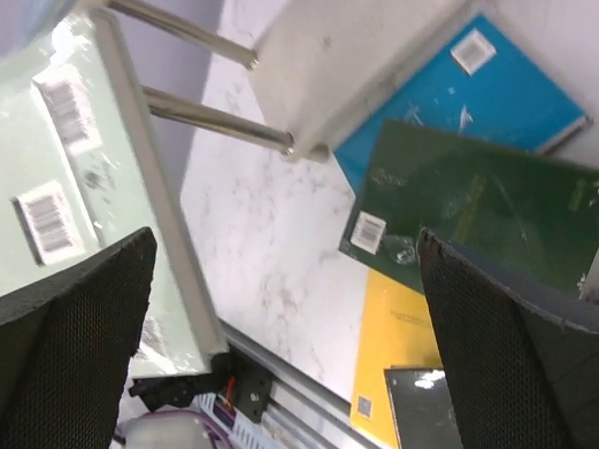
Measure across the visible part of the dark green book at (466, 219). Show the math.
Real size ≈ 21.1 cm
Endpoints: (359, 193), (595, 251)
Size in pixels = √((595 - 359)² + (251 - 193)²) = 243 px
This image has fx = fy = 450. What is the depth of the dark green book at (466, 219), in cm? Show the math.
Distance = focal length · real size / size in pixels = 450 · 21.1 / 243 = 39.1 cm
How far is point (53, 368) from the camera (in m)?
0.085
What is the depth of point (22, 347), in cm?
7.6
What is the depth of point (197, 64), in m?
0.896
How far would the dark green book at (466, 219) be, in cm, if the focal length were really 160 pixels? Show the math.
Distance = focal length · real size / size in pixels = 160 · 21.1 / 243 = 13.9 cm
